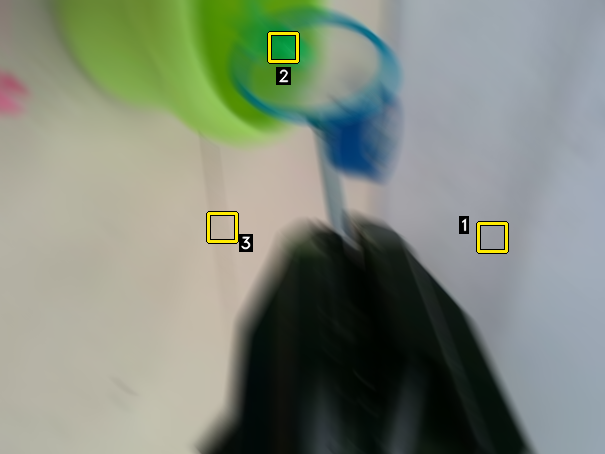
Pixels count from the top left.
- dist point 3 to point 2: 18.5 centimeters
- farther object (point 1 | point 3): Point 1
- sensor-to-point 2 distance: 18.7 centimeters
